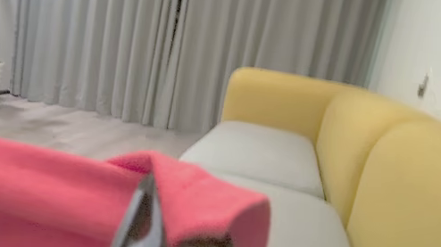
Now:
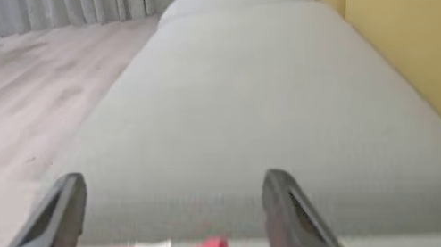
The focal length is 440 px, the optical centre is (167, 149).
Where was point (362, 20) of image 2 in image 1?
[362, 245]
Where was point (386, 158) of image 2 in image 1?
out of view
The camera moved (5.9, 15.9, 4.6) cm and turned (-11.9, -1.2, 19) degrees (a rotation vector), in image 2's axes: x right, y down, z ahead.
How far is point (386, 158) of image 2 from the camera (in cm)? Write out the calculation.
Match in image 1: out of view, so can't triangulate
Depth ≈ 48.8 cm
